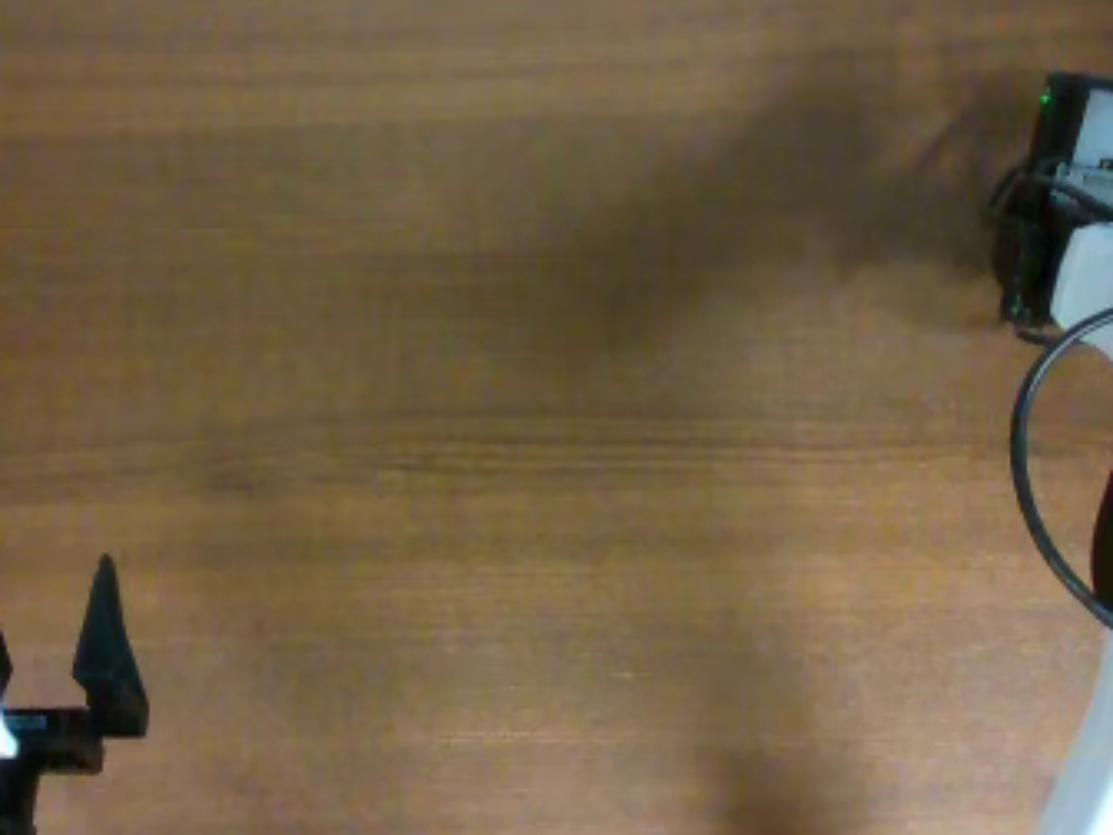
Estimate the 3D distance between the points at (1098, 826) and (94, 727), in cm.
45.5
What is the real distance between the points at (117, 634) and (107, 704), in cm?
4.9
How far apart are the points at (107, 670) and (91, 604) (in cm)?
4.5
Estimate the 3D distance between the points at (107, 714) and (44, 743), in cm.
3.7
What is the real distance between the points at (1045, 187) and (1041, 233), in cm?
6.9
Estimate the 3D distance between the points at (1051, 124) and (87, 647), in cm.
59.3
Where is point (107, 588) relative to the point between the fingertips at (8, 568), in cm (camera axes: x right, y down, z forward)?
5.4, 0.8, -1.5
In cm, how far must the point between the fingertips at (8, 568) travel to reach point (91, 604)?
6.2
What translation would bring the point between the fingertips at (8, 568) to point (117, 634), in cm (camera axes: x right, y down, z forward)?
5.8, 3.2, -1.2
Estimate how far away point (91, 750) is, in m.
0.726
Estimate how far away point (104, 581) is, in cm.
74.8
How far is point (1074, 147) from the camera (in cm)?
82.1
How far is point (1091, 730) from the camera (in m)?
0.641
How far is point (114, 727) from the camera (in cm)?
74.4
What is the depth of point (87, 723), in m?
0.739
